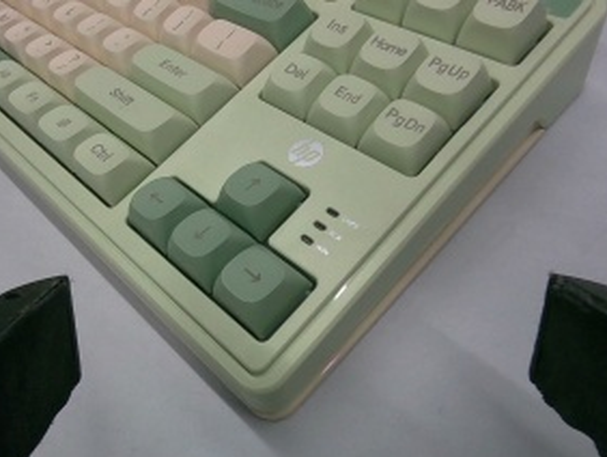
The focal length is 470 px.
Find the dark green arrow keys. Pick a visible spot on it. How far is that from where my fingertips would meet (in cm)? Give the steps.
Where the fingertips would meet: pixel (296, 285), depth ~ 11.2 cm
Dark green arrow keys: pixel (220, 231), depth ~ 11.8 cm
Ahead = object depth - fingertip depth = 11.8 - 11.2 = 0.6 cm
Right of the fingertips ~ -1.9 cm
Down from the fingertips ~ -1.3 cm
Straight-line distance = sqrt(ahead**2 + right**2 + down**2) = sqrt(0.6**2 + (-1.9)**2 + (-1.3)**2) = 2.4 cm
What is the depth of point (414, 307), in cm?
12.9
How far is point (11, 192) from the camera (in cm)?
18.2
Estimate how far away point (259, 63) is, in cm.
15.1
